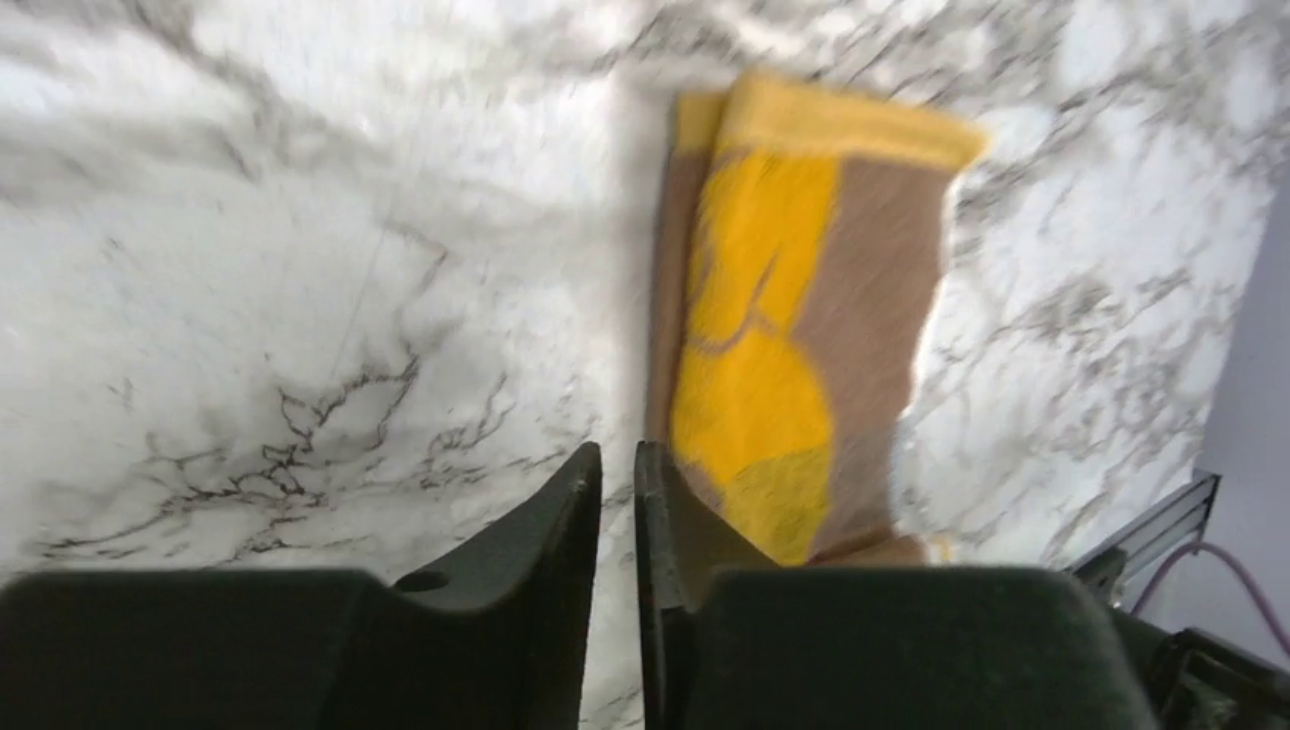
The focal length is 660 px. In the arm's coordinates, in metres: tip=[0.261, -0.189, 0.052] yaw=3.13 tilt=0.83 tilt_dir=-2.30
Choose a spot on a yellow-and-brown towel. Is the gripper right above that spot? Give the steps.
Yellow-and-brown towel: at (813, 168)
Going straight down, the gripper lands at: (534, 406)
Gap right in the picture: about 0.093 m
Gap up in the picture: about 0.063 m
Picture right, in the arm's axes = (cos(yaw), sin(yaw)) = (cos(3.13), sin(3.13)) = (-1.000, 0.012)
Picture up, in the arm's axes = (-sin(yaw), cos(yaw)) = (-0.012, -1.000)
Move = gap right * picture right + gap up * picture up = 0.093 * (-1.000, 0.012) + 0.063 * (-0.012, -1.000) = (-0.094, -0.062) m
Goal = tip + move = (0.261, -0.189) + (-0.094, -0.062) = (0.167, -0.251) m
Length of the move = sqrt((-0.094)^2 + (-0.062)^2) = 0.113 m
Lined up (within 0.02 m)? 0.113 >= 0.02, so no
